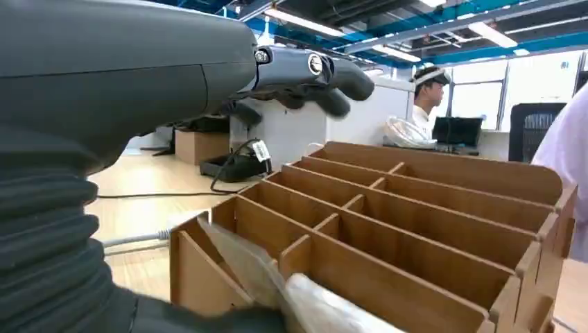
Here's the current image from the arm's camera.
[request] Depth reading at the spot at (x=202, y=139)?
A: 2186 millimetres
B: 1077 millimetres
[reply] B
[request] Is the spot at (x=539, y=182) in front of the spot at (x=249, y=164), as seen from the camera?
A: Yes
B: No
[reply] A
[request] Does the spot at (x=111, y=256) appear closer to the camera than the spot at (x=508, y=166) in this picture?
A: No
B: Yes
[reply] A
